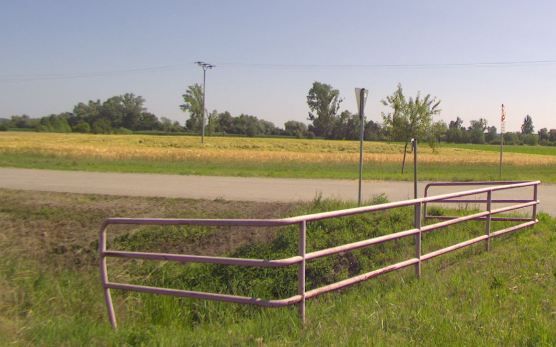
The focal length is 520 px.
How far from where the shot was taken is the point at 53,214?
48.8 ft

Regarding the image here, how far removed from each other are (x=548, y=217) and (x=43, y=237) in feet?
38.9

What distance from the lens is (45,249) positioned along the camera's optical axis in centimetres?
1342

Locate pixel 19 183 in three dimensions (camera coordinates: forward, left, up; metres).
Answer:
(18.73, 8.43, -0.27)

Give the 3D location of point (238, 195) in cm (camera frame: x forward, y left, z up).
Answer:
(1503, 108, -60)

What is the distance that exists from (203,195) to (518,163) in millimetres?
31849

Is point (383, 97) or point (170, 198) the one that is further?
point (383, 97)

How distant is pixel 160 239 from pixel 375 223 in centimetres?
503

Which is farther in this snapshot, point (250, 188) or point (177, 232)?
point (250, 188)

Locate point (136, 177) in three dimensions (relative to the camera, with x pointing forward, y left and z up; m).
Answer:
(20.61, 5.24, -0.11)

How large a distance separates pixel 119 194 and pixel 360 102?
7.81 metres

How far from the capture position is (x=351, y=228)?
1129 centimetres

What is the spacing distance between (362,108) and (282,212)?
319cm

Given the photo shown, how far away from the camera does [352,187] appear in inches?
663

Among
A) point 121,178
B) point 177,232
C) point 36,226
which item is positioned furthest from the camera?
point 121,178

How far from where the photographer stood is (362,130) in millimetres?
11535

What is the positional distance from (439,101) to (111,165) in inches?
674

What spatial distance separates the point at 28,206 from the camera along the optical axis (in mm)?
15536

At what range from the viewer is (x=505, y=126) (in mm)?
19136

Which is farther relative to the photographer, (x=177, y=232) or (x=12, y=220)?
(x=12, y=220)

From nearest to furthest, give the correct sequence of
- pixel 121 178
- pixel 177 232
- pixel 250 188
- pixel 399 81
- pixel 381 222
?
pixel 381 222 < pixel 177 232 < pixel 250 188 < pixel 121 178 < pixel 399 81

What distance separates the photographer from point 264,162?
34896mm

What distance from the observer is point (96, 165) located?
2727cm
